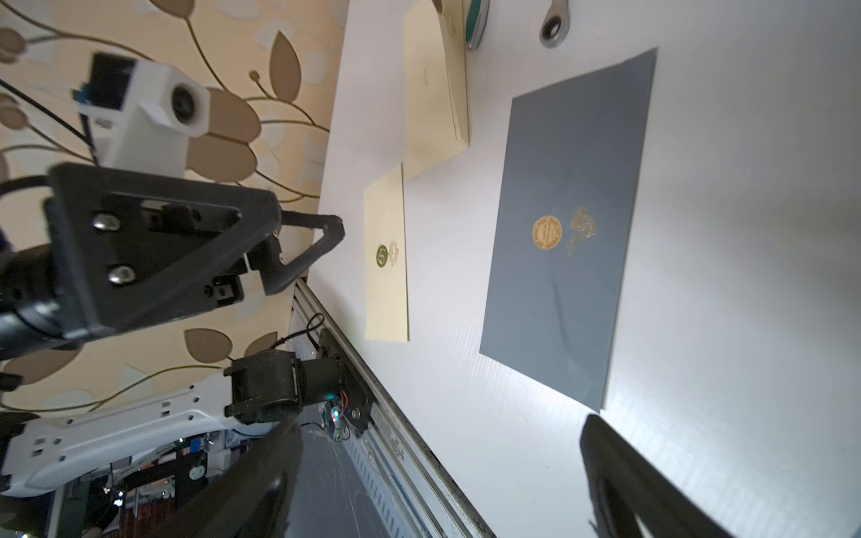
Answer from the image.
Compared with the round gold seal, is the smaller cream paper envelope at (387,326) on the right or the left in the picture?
left
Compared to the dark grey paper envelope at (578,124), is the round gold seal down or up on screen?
down
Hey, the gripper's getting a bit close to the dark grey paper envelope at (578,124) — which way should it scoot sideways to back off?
left
